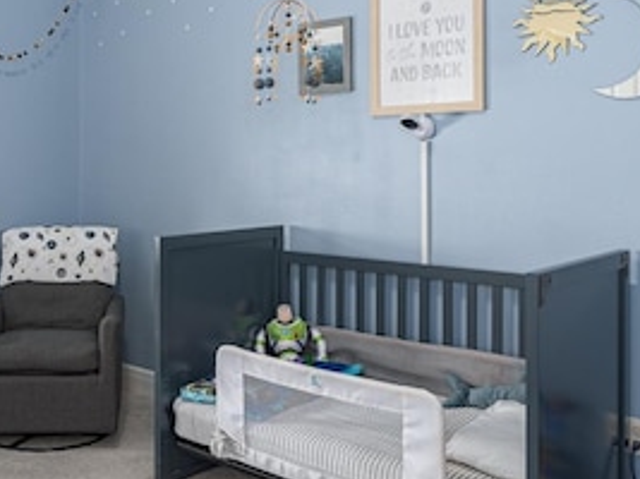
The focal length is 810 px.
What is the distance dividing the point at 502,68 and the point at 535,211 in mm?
497

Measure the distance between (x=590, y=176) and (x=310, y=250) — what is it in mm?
1128

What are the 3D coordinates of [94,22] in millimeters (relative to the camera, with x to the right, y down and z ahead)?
(-1190, -1150, 4068)

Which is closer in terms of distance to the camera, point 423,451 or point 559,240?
point 423,451

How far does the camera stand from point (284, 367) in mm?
2525

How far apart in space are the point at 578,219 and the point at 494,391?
614 mm

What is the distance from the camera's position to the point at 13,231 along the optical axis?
3711 mm

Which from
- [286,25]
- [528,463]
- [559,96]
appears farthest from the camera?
[286,25]

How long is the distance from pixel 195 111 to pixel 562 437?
2160 mm

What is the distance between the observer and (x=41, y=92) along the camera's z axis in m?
3.99

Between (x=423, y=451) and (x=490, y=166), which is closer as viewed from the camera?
(x=423, y=451)

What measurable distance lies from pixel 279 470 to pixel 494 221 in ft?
3.64

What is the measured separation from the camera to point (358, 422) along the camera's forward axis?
267 cm

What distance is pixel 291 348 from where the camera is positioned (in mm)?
3044

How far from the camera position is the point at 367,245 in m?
3.24

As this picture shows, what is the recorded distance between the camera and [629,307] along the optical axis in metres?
2.72

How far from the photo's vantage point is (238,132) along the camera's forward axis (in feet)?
11.8

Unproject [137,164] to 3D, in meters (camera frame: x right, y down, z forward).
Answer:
(-0.92, -0.38, 3.97)

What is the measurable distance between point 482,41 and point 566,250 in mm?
747

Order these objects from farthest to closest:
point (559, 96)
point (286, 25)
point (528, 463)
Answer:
point (286, 25)
point (559, 96)
point (528, 463)

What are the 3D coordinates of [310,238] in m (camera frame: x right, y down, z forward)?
(-0.05, -0.01, 3.40)

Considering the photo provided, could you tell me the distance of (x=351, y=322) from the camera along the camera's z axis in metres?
3.26

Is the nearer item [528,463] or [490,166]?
[528,463]
